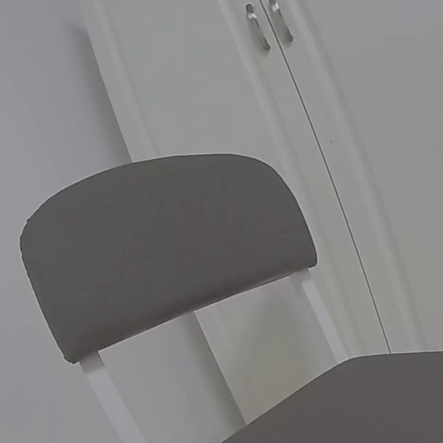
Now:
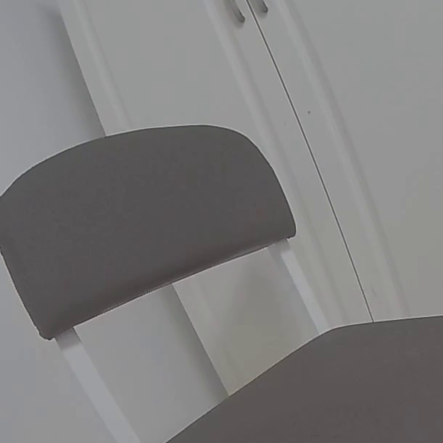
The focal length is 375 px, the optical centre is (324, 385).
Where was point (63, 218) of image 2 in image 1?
[91, 245]
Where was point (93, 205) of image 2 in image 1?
[120, 233]
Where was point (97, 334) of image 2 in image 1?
[119, 358]
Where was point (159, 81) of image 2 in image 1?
[184, 107]
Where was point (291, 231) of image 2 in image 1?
[312, 261]
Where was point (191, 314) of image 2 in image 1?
[210, 340]
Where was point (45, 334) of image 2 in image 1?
[70, 357]
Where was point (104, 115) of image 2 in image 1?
[129, 139]
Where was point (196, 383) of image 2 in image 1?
[213, 409]
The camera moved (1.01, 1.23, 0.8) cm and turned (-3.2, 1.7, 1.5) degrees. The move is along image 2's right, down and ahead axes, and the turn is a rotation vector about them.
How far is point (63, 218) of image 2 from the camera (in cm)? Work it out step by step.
In image 1: (91, 245)
Lens distortion: too large to triangulate
Estimated depth: about 34.2 cm
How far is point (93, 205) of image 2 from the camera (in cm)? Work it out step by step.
In image 1: (120, 233)
Lens distortion: too large to triangulate
Estimated depth: about 36.3 cm
